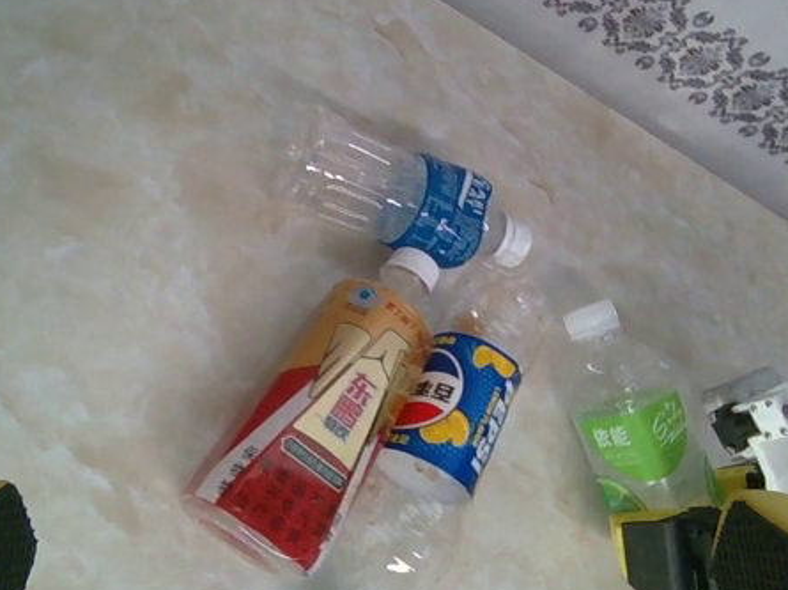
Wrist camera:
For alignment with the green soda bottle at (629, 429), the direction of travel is right.
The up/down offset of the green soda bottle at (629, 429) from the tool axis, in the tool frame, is 20.1 cm down.
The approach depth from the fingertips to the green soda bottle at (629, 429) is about 26.6 cm.
